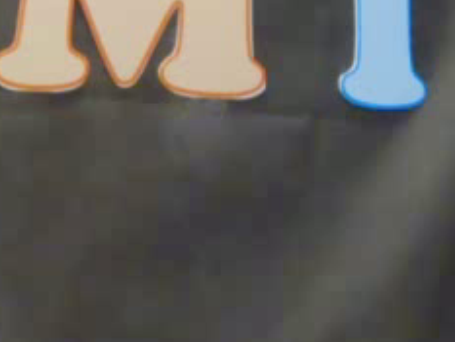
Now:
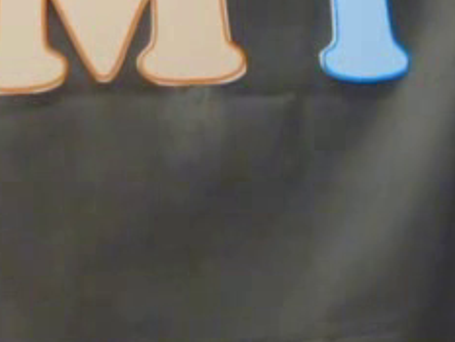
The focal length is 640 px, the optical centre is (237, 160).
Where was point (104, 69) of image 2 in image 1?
[125, 74]
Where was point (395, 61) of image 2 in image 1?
[412, 91]
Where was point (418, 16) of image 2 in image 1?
[439, 48]
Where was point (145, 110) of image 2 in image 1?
[161, 119]
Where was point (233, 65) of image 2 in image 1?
[253, 81]
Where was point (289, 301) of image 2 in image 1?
[283, 320]
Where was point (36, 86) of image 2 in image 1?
[55, 86]
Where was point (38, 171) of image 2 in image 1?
[48, 171]
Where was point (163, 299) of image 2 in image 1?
[158, 308]
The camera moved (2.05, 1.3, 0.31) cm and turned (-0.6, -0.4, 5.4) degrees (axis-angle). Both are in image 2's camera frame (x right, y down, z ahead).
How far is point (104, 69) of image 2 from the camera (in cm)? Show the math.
Match in image 1: (125, 74)
Lens distortion: too large to triangulate
Estimated depth ≈ 75.1 cm
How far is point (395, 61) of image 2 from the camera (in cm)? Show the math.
Match in image 1: (412, 91)
Lens distortion: too large to triangulate
Estimated depth ≈ 89.4 cm
